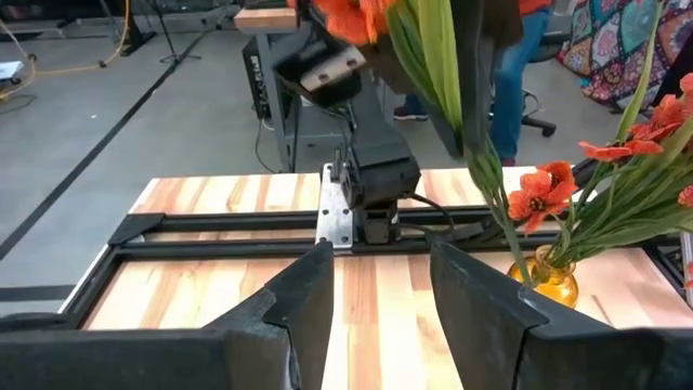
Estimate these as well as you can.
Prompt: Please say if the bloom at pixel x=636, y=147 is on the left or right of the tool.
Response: right

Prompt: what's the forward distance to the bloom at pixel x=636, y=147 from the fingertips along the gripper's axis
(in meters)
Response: 0.08 m

